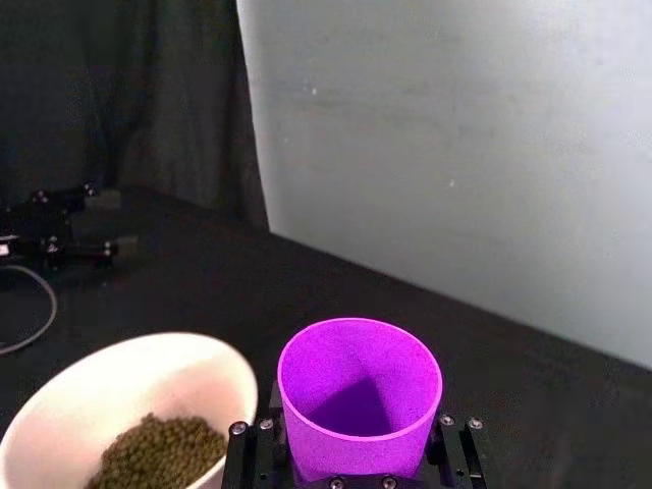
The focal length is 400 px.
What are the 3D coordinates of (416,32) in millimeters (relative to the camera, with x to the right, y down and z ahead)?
(152, -357, 666)

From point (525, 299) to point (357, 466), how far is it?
2.268ft

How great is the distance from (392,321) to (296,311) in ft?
0.343

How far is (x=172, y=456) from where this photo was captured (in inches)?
10.50

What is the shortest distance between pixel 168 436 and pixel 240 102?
71.3cm

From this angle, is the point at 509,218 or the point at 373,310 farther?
the point at 509,218

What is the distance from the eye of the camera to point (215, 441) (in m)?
0.278

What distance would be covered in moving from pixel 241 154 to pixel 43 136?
14.38 inches

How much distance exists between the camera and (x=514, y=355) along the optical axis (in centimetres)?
37.6

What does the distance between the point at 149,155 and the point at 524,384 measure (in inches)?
32.64

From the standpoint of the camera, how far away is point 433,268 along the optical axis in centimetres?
80.2

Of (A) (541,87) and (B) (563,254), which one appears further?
(B) (563,254)

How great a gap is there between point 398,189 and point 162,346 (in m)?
0.594

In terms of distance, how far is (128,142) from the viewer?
2.742 feet

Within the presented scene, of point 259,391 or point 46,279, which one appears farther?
point 46,279

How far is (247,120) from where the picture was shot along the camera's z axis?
2.787 ft

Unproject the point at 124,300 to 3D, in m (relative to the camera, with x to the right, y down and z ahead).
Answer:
(-0.234, 0.064, 0.467)

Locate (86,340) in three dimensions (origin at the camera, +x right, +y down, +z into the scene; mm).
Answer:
(-242, 97, 402)

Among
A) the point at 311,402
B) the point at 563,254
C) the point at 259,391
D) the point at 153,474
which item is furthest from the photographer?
the point at 563,254

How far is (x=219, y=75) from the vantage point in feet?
2.746

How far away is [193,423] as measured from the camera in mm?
290

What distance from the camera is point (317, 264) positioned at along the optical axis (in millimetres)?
533

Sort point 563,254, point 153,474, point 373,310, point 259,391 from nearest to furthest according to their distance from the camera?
point 153,474
point 259,391
point 373,310
point 563,254
